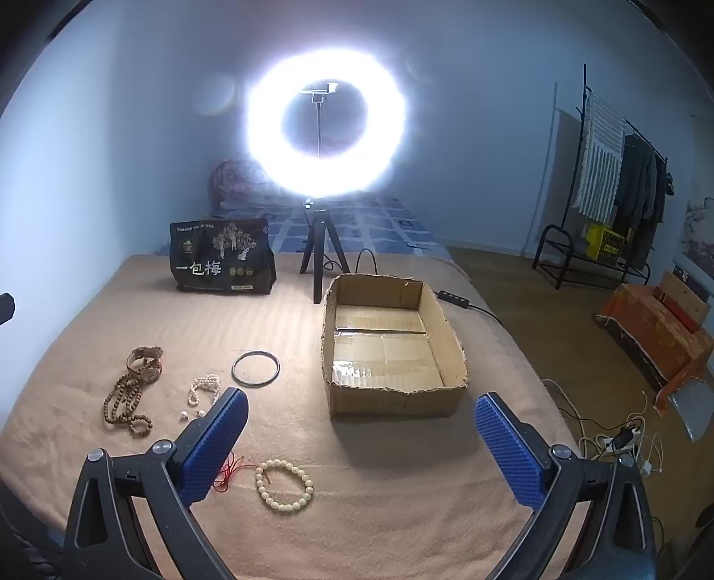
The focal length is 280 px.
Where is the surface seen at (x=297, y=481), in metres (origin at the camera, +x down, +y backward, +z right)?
(0.177, -0.239, -0.064)

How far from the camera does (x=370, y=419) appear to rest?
315 millimetres

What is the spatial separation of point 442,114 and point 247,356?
5.940 ft

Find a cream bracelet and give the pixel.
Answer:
[284, 485]

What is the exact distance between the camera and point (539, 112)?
129.8 cm

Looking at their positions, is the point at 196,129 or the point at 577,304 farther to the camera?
the point at 577,304

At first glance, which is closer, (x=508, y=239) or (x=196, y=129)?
(x=196, y=129)

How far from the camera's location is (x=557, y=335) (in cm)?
107.7

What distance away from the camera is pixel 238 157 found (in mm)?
1026

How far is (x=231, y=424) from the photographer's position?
8.8cm

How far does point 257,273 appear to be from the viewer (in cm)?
51.0

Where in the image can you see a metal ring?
[255, 368]

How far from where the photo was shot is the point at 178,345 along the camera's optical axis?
379 mm

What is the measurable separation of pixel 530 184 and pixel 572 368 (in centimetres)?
147.7

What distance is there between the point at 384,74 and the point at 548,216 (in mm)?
2113

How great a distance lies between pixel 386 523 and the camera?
206mm

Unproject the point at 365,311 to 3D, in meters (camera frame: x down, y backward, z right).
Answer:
(0.003, -0.497, 0.010)

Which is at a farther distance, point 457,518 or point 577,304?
point 577,304

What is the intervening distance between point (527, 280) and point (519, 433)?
1.848 meters
